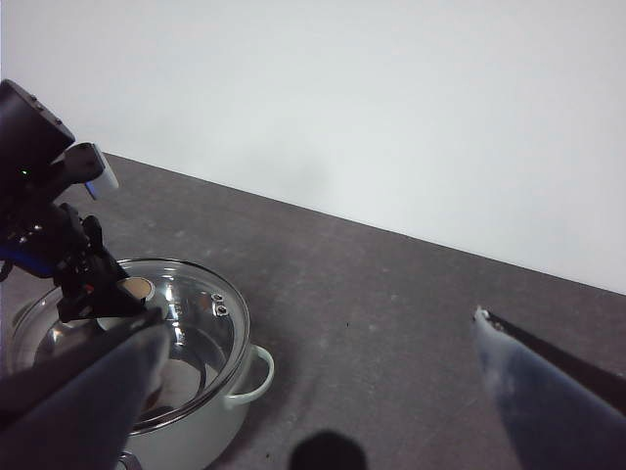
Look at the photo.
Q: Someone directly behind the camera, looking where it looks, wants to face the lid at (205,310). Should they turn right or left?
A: Left.
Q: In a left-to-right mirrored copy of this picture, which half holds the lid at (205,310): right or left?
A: Right.
